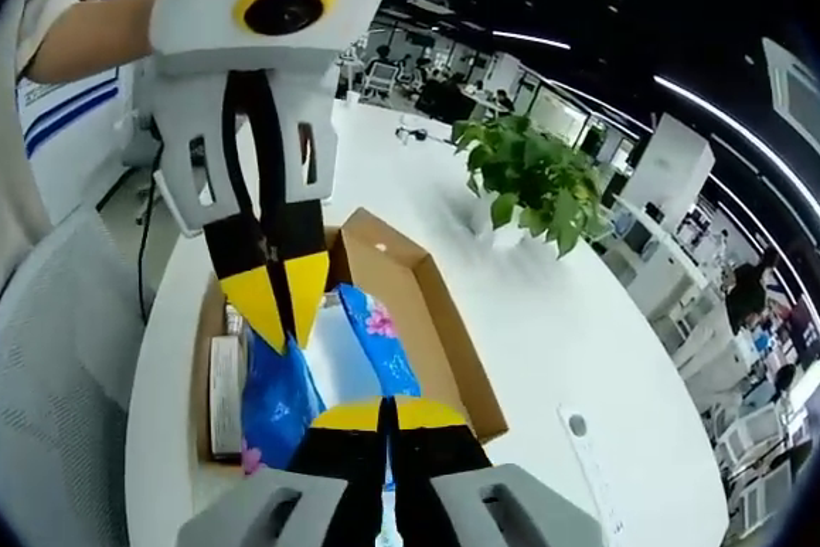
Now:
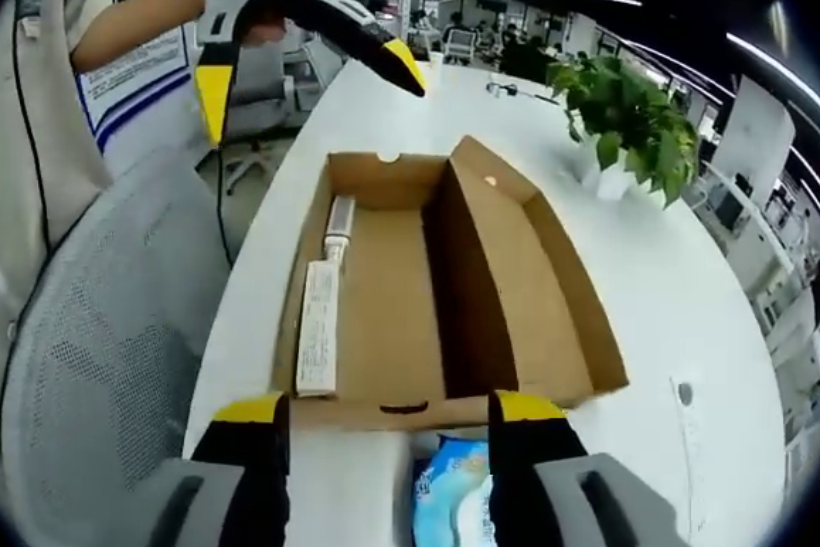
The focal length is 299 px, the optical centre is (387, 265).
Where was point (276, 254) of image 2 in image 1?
[183, 316]
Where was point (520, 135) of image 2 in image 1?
[421, 186]
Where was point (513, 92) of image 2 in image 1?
[422, 137]
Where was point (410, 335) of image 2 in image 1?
hidden
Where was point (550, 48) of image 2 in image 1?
[470, 86]
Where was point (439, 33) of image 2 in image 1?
[363, 64]
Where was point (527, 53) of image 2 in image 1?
[446, 90]
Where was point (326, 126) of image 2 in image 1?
hidden
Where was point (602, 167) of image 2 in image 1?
[495, 226]
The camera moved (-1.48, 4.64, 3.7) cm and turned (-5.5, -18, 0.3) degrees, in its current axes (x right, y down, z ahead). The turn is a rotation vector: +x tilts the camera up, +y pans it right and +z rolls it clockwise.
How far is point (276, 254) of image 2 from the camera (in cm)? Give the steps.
Same point in image 1: (183, 316)
Lens distortion: too large to triangulate
Depth by eye ~ 34.9 cm
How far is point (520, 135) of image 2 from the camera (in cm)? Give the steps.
Same point in image 1: (421, 186)
Lens distortion: too large to triangulate
Depth by eye ~ 66.6 cm
